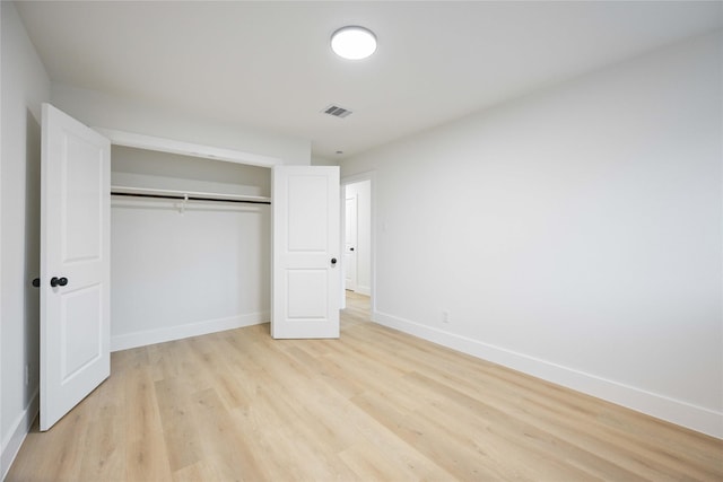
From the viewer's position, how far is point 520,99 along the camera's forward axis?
2812mm

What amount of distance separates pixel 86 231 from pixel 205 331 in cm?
188

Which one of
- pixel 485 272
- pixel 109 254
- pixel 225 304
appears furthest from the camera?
pixel 225 304

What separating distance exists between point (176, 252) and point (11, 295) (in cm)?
189

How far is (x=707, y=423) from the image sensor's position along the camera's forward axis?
1903 mm

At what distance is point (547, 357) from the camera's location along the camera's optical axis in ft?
8.66

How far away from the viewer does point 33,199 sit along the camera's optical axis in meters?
2.06

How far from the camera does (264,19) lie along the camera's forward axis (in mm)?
1834

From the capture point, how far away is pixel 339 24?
6.13 ft

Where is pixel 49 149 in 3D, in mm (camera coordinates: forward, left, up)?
(1917, 1964, 575)

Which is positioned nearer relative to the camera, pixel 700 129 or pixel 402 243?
pixel 700 129

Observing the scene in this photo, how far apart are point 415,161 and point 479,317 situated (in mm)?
1999

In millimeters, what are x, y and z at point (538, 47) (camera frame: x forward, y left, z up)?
(2080, -1206, 1318)

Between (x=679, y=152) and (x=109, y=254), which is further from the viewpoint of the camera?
(x=109, y=254)

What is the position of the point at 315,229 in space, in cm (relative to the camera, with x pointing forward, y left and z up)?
(374, 56, 14)

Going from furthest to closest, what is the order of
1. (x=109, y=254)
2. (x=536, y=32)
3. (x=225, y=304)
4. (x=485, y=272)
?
(x=225, y=304), (x=485, y=272), (x=109, y=254), (x=536, y=32)

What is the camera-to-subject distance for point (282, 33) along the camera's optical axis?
1951 millimetres

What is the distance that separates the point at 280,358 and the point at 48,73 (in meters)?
3.09

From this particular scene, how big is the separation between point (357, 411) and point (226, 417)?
883 millimetres

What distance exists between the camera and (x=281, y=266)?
12.1 feet

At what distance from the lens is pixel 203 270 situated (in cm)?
379

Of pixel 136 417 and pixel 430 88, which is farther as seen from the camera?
pixel 430 88

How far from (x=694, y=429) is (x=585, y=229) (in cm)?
142
